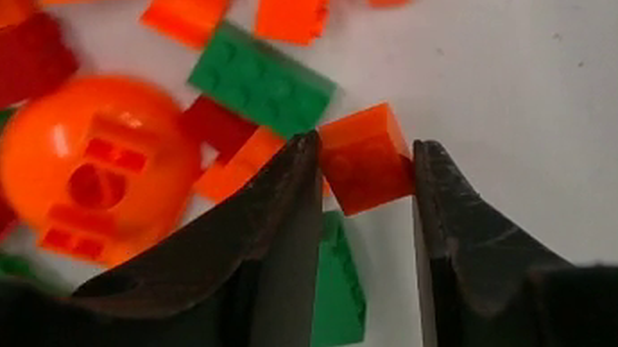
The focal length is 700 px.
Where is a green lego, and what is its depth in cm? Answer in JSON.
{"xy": [262, 84], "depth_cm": 16.4}
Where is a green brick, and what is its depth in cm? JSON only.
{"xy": [341, 301], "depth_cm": 17.7}
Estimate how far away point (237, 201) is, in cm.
10.6
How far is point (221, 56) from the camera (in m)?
0.16
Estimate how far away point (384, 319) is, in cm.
19.7
